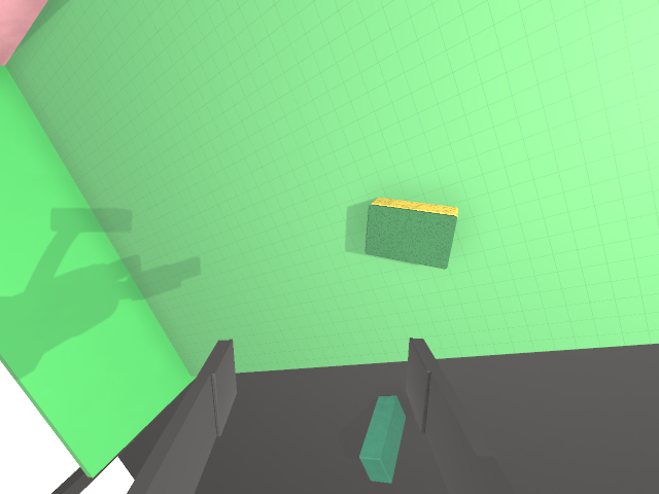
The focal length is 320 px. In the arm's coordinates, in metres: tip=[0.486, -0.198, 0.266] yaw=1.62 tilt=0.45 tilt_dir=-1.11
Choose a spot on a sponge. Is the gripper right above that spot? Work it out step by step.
Sponge: at (411, 232)
Spot straight below the gripper: (427, 184)
Offset right in the picture: about -0.007 m
Offset up in the picture: about -0.047 m
Picture right, in the arm's axes = (cos(yaw), sin(yaw)) = (cos(1.62), sin(1.62)) = (-0.049, 0.999)
Picture up, in the arm's axes = (-sin(yaw), cos(yaw)) = (-0.999, -0.049)
Move = offset right * picture right + offset up * picture up = -0.007 * (-0.049, 0.999) + (-0.047) * (-0.999, -0.049) = (0.047, -0.005) m
Target = tip + move = (0.486, -0.198) + (0.047, -0.005) = (0.533, -0.203) m
Distance to move = sqrt(0.047^2 + (-0.005)^2) = 0.047 m
Lined up (within 0.02 m)? 0.047 >= 0.02, so no
